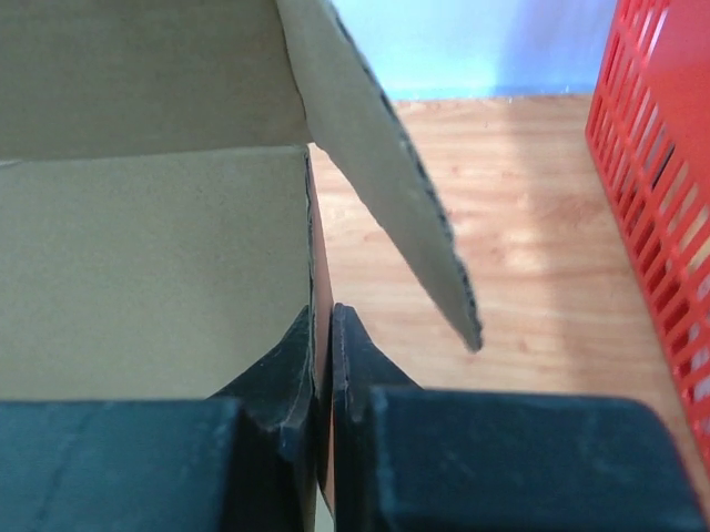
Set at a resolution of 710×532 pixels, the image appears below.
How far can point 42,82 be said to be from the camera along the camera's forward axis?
0.117 meters

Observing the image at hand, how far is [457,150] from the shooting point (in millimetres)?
440

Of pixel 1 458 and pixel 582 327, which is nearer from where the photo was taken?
pixel 1 458

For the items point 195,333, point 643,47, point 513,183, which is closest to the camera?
point 195,333

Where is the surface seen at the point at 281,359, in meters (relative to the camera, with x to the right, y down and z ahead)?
(-0.016, 0.020, 0.099)

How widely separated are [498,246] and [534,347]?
8.5 centimetres

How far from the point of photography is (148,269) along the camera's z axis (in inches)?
6.16

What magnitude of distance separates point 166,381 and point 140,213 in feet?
0.289

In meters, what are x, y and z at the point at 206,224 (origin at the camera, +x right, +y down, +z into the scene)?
(-0.047, -0.013, 0.147)

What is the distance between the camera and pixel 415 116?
46.6 cm

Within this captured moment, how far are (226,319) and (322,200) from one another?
25.9 cm

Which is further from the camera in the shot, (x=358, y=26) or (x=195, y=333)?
(x=358, y=26)

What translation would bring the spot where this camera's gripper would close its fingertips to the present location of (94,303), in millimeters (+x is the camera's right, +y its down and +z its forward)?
(-79, -4, 18)

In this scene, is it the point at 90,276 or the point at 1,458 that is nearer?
the point at 1,458

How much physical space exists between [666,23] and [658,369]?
0.212 metres

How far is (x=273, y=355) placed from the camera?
0.336ft

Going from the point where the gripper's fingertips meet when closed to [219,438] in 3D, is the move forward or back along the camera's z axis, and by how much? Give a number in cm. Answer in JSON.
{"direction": "back", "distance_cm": 11.6}

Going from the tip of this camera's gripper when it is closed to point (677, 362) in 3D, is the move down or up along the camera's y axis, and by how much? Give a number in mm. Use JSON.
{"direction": "down", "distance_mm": 42}

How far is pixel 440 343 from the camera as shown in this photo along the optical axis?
343 millimetres

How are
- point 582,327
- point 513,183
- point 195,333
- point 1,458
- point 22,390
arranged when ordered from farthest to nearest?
point 513,183, point 582,327, point 22,390, point 195,333, point 1,458

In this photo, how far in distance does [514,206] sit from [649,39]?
0.475 feet

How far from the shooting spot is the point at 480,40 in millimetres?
453

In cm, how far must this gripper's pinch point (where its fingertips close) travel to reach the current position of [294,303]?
1.9

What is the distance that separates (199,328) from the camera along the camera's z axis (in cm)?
17.7

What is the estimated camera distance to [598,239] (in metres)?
0.379

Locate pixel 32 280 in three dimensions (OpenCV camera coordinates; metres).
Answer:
(-0.112, 0.005, 0.158)

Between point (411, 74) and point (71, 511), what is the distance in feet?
1.676
